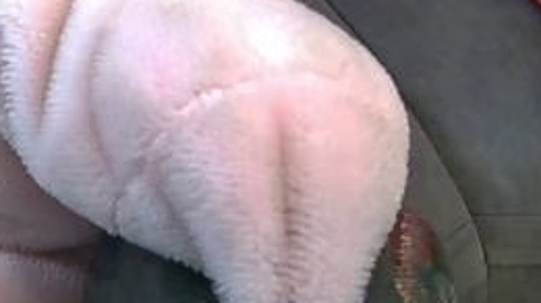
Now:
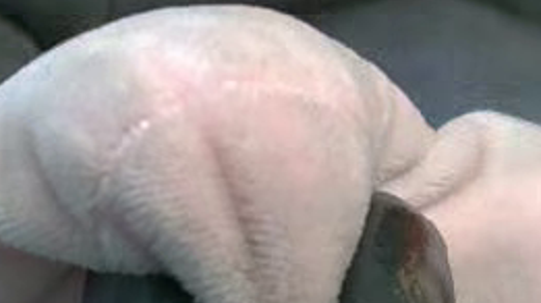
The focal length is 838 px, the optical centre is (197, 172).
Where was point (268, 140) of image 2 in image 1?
moved
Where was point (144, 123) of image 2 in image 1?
moved
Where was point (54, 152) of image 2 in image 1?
moved
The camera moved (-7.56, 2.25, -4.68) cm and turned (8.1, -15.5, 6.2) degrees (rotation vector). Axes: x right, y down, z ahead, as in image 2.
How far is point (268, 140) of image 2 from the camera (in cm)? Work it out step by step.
In image 1: it moved, so can't triangulate
Depth ≈ 6.7 cm
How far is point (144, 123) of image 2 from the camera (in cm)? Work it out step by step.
In image 1: it moved, so can't triangulate
Depth ≈ 6.8 cm
